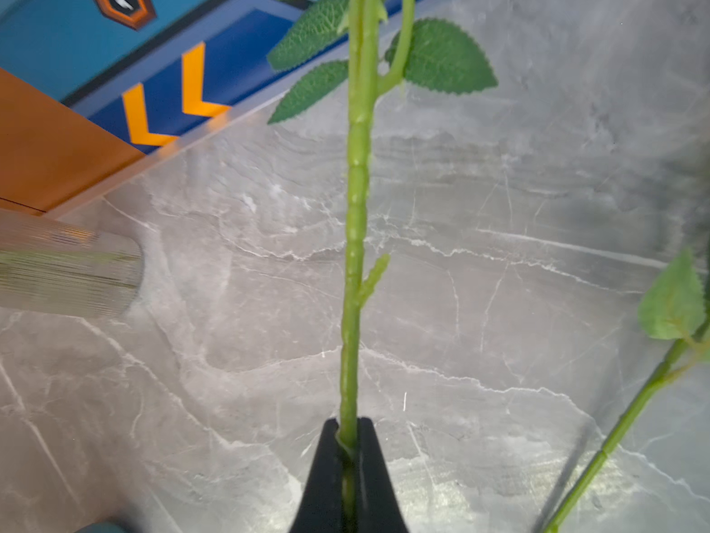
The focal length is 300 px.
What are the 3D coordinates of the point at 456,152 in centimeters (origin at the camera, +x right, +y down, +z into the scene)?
(8.1, -8.6, 24.3)

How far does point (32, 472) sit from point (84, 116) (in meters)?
0.364

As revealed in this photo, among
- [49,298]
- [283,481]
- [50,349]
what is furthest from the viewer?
[50,349]

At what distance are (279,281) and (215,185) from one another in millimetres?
132

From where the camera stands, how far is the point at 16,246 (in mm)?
241

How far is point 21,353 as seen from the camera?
1.217 ft

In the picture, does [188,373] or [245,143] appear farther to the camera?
[245,143]

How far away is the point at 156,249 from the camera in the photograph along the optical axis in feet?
1.083

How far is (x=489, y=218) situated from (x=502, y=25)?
0.159 m

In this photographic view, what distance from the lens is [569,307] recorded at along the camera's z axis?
0.654 ft

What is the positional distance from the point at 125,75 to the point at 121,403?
310mm

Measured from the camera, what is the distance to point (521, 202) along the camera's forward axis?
0.220 m

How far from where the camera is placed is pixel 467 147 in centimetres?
24.1

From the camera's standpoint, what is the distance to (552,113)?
225 mm

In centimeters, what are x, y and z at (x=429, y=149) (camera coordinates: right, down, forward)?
(6.1, -9.1, 25.1)

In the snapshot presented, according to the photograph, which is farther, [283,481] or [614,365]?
[283,481]

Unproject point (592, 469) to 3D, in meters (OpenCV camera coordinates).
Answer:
(0.137, 0.110, 0.181)

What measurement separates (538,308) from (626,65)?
175 millimetres

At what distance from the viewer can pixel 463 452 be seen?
203 mm

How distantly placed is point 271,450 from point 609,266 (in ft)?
0.891

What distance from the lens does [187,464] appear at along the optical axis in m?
0.268

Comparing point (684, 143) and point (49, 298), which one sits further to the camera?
point (49, 298)

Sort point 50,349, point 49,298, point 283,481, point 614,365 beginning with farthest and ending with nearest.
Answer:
point 50,349, point 49,298, point 283,481, point 614,365
